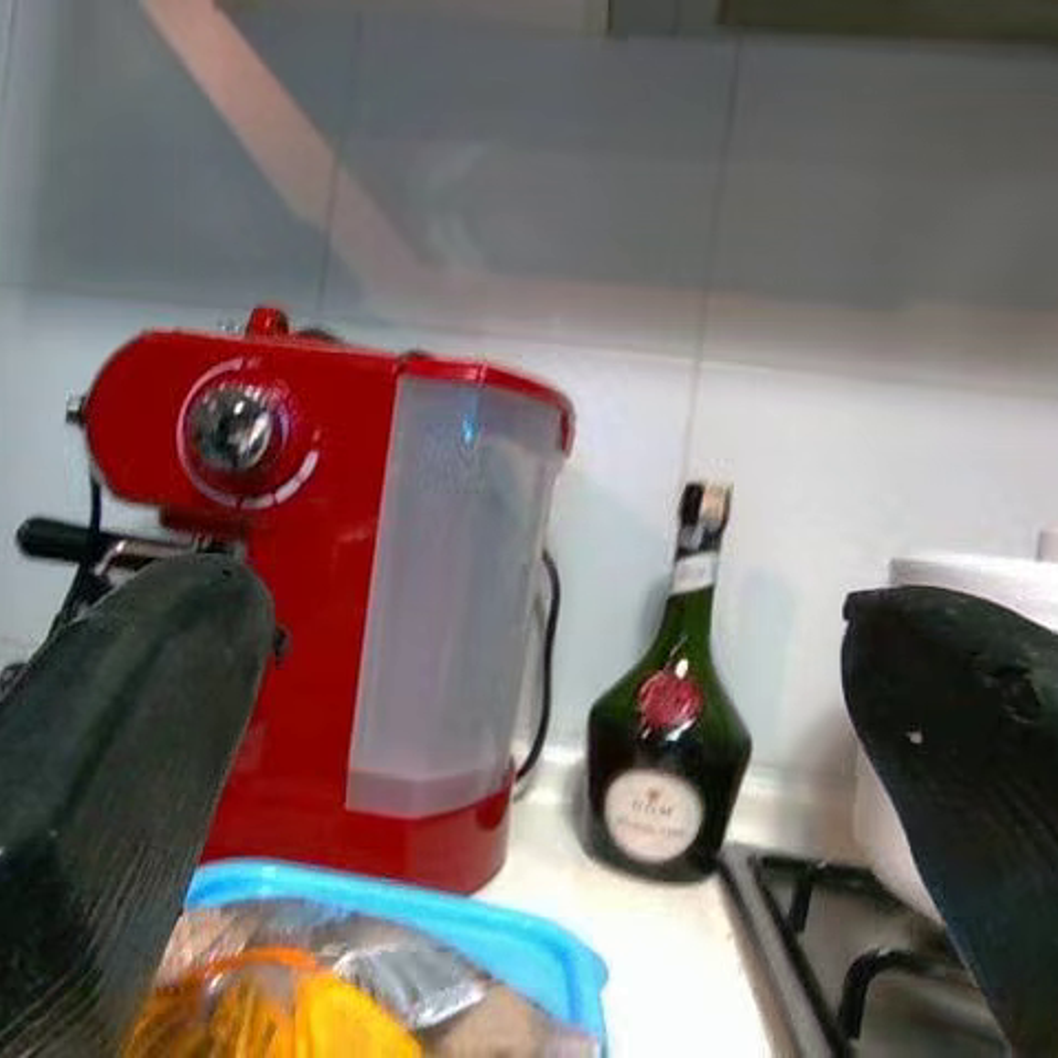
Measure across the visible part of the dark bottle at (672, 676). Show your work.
True span ≈ 22.3 cm
Opposite edges: (662, 877), (681, 498)
Apparent span = √((681 − 662)² + (877 − 498)²) = 379 px
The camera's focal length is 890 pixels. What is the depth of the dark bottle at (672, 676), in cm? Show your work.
Depth = focal length × true span ÷ apparent span = 890 × 22.3 ÷ 379 = 52.4 cm
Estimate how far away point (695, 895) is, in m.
0.503
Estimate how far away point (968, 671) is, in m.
0.076
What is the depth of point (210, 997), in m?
0.146
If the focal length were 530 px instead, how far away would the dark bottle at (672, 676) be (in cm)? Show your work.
Depth = focal length × true span ÷ apparent span = 530 × 22.3 ÷ 379 = 31.2 cm
